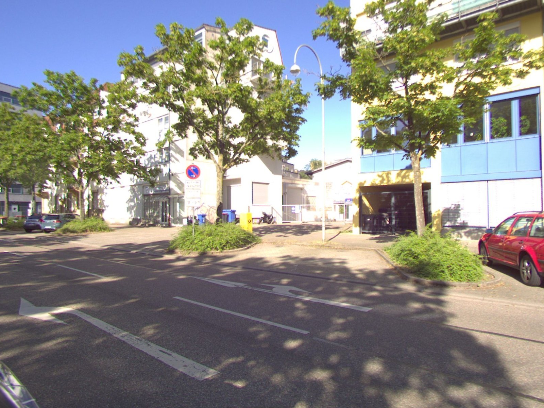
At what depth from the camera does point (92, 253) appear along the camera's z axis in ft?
44.6

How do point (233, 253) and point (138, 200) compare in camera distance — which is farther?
point (138, 200)

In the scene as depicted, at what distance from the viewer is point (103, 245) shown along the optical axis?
16816 mm

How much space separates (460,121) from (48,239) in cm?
2271

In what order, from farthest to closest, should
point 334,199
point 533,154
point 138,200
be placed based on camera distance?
1. point 334,199
2. point 138,200
3. point 533,154

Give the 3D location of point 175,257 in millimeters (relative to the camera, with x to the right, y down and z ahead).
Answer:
(-3444, 1880, 12155)

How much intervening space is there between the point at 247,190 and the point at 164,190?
24.5ft

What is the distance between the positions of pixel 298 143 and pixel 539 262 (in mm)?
10371

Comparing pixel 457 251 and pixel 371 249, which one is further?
pixel 371 249

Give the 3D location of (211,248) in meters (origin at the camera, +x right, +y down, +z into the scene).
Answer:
(-2.27, 1.64, 12.79)

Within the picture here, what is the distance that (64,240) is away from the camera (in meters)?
19.9

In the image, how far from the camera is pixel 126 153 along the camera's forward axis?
28.3 meters

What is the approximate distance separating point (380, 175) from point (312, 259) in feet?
27.6

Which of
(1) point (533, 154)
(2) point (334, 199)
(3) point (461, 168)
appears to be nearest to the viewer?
(1) point (533, 154)

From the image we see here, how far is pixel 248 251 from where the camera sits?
1342 centimetres

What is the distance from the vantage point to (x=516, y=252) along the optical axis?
25.2 feet

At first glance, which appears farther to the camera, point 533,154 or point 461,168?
point 461,168

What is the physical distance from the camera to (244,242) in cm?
1453

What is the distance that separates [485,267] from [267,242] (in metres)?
9.92

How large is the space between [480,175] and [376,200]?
598 cm

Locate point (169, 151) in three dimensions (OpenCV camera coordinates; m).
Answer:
(-8.83, -4.44, 29.25)

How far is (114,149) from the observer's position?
1023 inches

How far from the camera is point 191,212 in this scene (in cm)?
2809
